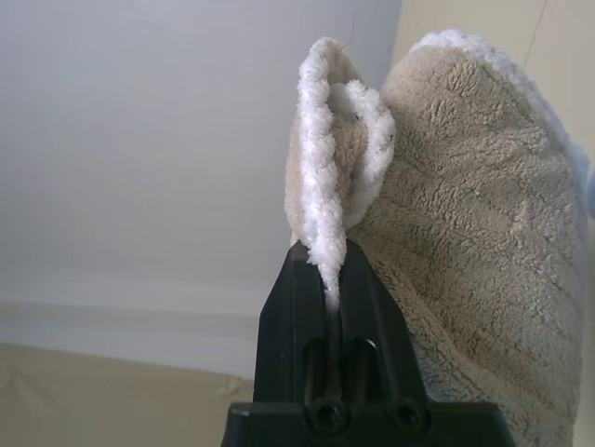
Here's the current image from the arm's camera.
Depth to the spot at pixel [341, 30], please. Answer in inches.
approximately 24.4 inches
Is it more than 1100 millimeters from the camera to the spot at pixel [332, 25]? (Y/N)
N
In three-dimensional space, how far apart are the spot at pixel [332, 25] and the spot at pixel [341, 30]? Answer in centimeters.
approximately 1.8 centimeters
